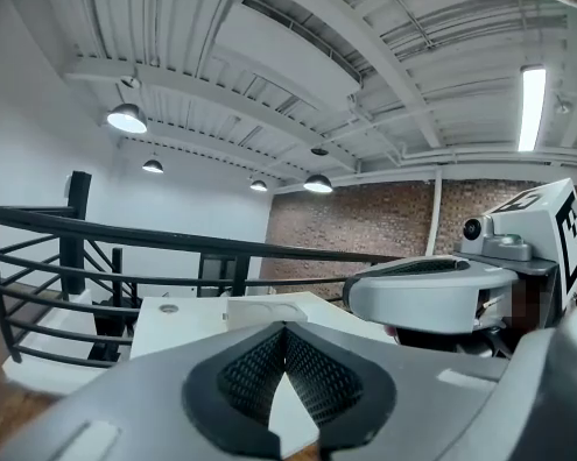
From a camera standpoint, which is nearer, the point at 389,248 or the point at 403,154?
the point at 403,154

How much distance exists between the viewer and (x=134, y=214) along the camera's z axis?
4.205 m

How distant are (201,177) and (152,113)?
2651 mm

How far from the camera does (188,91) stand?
6.080 feet

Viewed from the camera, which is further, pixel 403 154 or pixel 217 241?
pixel 403 154

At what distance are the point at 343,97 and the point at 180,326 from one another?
238.4cm

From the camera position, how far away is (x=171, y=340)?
13.95 inches

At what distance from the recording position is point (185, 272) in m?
5.036

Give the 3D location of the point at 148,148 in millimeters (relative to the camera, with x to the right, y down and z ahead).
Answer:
(-4206, -2548, 4235)

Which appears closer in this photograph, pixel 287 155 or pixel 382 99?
pixel 382 99

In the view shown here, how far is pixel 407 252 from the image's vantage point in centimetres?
281.3

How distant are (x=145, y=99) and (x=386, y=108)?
4.038m

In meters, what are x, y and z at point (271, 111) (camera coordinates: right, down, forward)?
(-0.271, -1.942, 2.559)

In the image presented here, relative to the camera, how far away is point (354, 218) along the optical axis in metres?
3.852

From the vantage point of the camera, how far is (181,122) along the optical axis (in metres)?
3.183

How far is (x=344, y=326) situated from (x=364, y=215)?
11.309 ft

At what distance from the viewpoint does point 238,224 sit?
20.331ft

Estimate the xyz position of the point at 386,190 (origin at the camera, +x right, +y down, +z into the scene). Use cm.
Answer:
(199.0, -83.0, 331.4)

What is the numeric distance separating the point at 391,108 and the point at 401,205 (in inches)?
68.19

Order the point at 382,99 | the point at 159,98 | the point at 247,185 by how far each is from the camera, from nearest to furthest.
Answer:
the point at 382,99 < the point at 159,98 < the point at 247,185

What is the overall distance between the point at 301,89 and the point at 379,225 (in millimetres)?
2784

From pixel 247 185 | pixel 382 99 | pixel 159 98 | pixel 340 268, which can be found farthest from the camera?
pixel 247 185

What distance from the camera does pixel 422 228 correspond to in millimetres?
2653
